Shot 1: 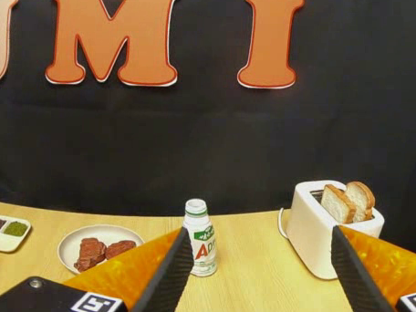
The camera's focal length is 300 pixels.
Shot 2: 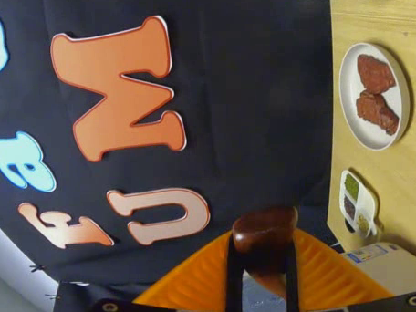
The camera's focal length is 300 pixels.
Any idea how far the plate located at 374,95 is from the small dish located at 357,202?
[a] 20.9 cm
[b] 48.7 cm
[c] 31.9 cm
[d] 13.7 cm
c
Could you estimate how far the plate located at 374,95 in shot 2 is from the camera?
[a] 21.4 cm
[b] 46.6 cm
b
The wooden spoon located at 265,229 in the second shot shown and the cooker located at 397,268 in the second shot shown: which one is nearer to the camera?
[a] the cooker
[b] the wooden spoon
b
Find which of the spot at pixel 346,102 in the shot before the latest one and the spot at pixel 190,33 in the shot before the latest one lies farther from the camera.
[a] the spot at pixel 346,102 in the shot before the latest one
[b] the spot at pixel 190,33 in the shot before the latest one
a
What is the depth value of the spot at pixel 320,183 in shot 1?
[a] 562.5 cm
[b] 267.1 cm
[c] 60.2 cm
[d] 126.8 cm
c
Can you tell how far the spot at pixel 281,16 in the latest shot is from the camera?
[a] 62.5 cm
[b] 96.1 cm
a
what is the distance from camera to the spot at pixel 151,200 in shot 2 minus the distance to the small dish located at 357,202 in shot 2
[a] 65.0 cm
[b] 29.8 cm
b
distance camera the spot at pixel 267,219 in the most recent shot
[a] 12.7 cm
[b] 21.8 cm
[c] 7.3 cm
a
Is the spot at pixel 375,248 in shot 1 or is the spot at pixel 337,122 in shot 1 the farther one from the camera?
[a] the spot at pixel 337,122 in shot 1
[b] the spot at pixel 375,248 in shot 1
a
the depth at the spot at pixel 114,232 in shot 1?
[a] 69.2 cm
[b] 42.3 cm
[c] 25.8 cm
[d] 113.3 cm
a
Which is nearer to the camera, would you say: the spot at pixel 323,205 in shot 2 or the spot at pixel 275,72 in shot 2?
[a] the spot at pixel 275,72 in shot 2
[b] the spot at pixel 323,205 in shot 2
a
